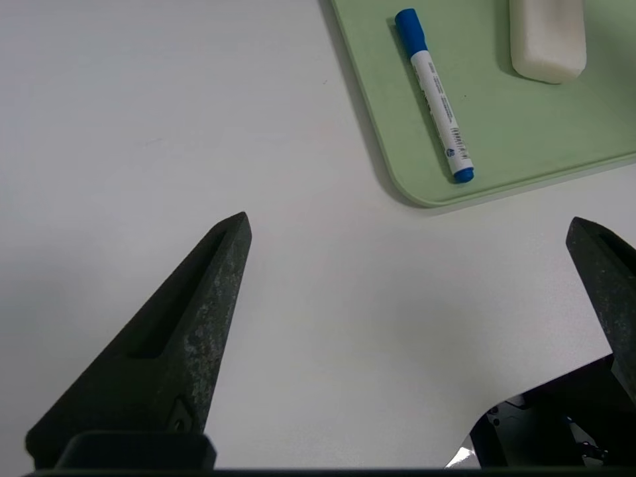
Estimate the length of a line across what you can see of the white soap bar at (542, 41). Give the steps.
True size ≈ 6.3 cm
Edges: (511, 41), (585, 41)
Apparent size = 585 - 511 = 74 px
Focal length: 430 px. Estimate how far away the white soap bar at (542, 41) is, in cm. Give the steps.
Depth = focal length × true size / apparent size = 430 × 6.3 / 74 = 36.6 cm
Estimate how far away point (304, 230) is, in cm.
29.0
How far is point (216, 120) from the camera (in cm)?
29.3
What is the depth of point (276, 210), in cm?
28.9
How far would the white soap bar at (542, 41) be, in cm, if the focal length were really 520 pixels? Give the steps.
Depth = focal length × true size / apparent size = 520 × 6.3 / 74 = 44.3 cm
